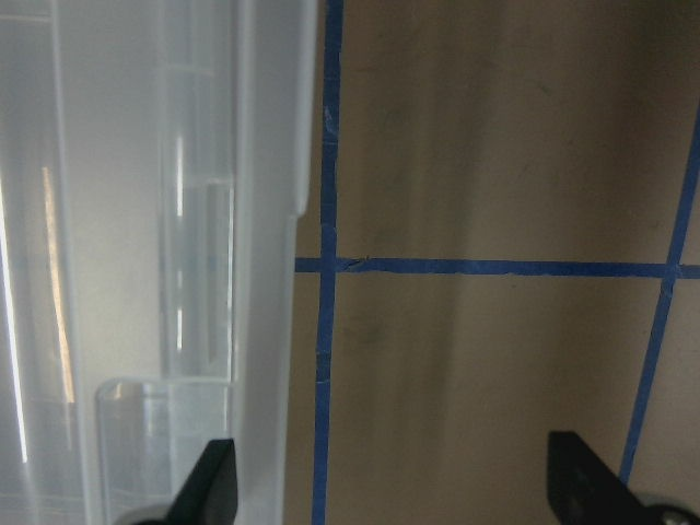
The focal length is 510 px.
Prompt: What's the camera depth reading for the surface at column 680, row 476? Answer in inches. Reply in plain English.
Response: 15.8 inches.

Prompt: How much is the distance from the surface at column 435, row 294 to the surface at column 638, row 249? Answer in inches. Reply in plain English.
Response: Looks like 5.6 inches.

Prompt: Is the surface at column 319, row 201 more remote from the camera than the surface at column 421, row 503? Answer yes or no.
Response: No

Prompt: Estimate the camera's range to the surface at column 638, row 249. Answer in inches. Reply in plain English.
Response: 13.6 inches or so.

